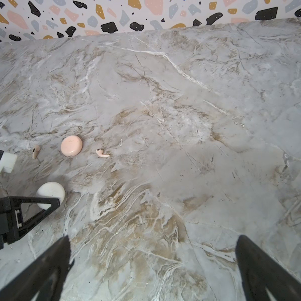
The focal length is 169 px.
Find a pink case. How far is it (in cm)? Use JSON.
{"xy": [71, 145], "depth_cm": 39.1}
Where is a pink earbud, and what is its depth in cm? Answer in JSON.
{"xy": [100, 153], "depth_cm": 38.8}
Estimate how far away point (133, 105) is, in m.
0.439
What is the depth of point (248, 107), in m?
0.387
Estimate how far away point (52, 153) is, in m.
0.414
